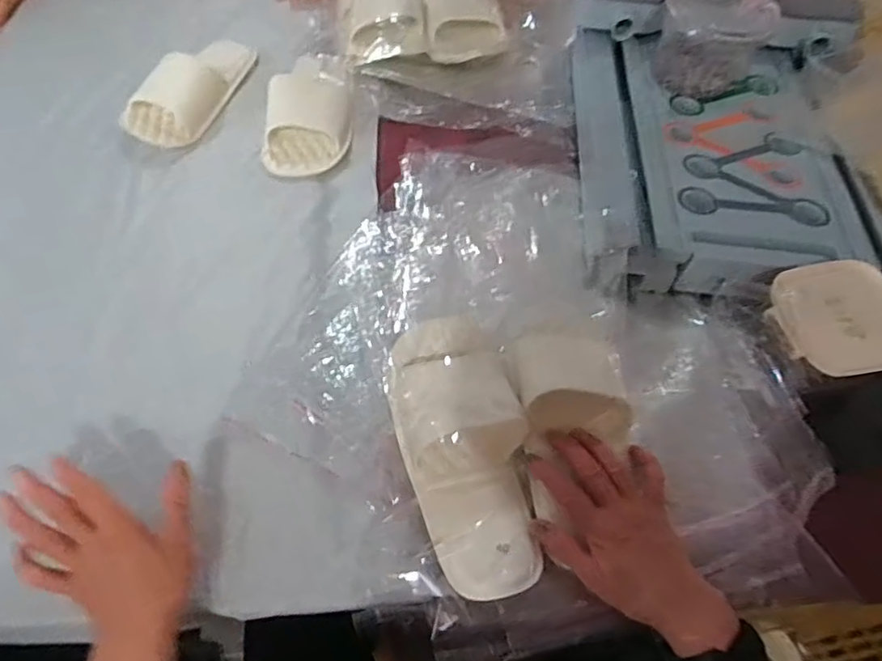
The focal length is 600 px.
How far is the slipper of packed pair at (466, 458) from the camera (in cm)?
49.6
